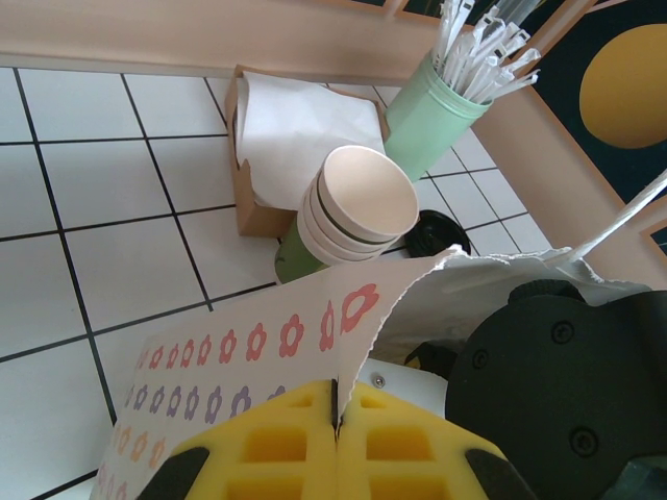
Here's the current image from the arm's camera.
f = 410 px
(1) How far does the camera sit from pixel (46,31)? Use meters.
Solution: 0.436 m.
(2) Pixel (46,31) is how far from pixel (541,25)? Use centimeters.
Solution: 74.6 cm.
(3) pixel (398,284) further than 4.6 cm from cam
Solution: Yes.
